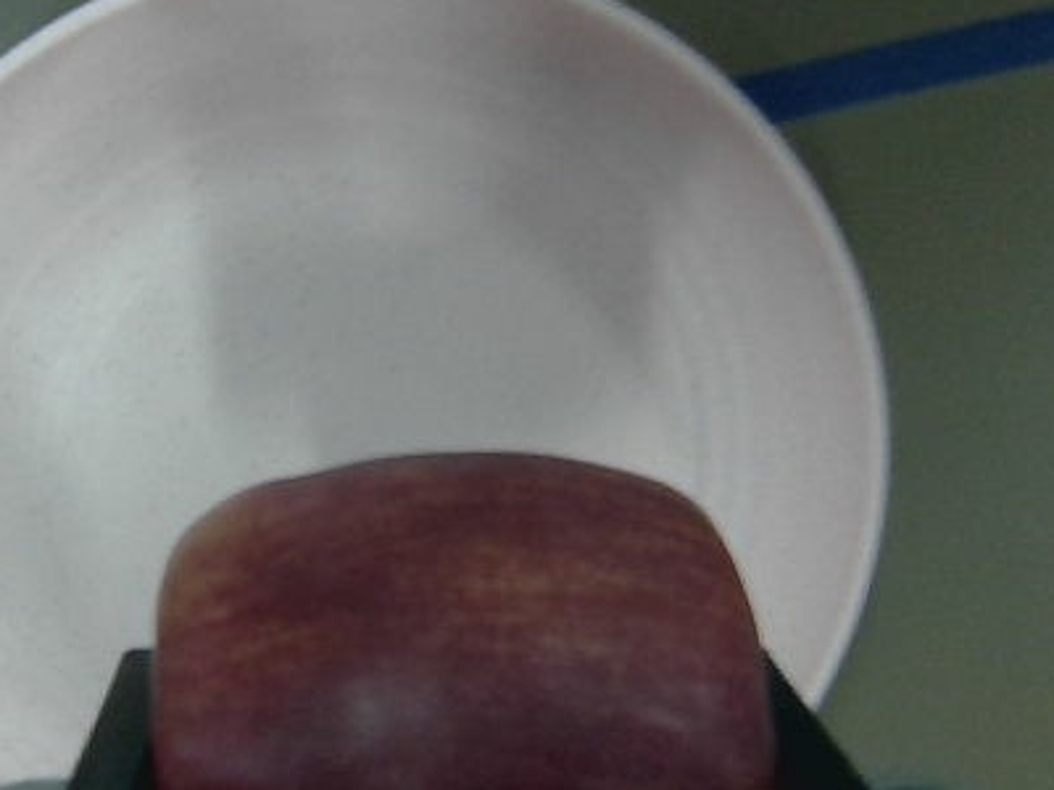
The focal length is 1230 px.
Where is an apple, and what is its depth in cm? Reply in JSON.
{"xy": [465, 738], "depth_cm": 11.6}
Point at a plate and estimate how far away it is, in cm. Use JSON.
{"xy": [317, 204], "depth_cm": 22.5}
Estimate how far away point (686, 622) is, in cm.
12.4
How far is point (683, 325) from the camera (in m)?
0.23
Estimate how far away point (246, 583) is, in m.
0.13
